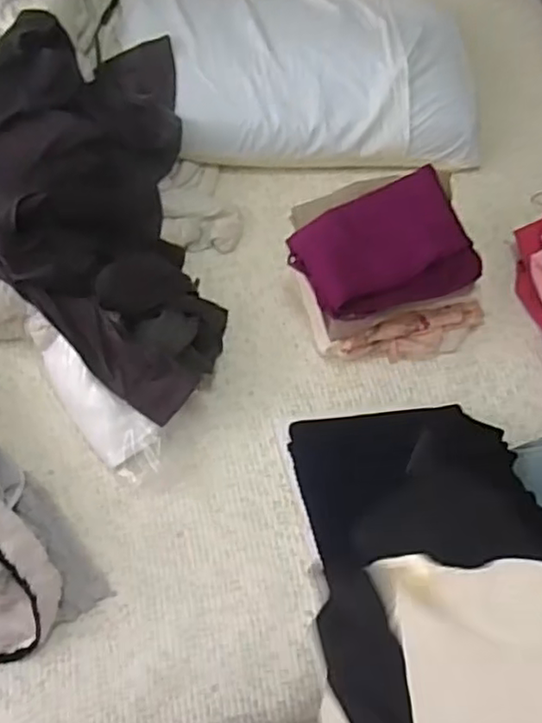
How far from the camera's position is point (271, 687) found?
0.833 meters

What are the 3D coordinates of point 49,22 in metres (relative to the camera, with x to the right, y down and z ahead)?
(-0.373, -0.566, 1.081)

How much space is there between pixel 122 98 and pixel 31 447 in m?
0.596

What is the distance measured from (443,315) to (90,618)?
702 mm

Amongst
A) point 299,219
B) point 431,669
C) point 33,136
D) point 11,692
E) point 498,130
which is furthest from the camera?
point 498,130

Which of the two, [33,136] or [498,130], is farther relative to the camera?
[498,130]

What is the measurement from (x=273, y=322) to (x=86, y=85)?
532 mm

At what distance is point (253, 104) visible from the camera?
1152 mm

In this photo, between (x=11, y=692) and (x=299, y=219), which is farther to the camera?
(x=299, y=219)

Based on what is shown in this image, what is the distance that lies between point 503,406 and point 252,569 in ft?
1.585

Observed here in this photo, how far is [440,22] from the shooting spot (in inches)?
50.86

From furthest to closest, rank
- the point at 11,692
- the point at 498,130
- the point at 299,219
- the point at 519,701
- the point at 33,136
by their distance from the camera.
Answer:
the point at 498,130, the point at 299,219, the point at 33,136, the point at 11,692, the point at 519,701

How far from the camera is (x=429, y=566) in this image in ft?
1.692

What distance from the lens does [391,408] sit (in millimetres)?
1045

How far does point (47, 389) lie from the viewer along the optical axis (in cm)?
99.7

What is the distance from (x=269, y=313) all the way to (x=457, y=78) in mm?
539

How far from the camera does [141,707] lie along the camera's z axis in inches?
31.67

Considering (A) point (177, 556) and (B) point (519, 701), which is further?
(A) point (177, 556)

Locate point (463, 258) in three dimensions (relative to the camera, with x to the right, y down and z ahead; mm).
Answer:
(272, -145, 961)

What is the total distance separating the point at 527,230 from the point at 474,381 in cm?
29.3

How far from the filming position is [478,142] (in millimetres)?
1291

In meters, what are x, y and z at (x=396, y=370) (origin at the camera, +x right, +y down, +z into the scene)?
(0.203, 0.016, 1.080)

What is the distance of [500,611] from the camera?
453 millimetres
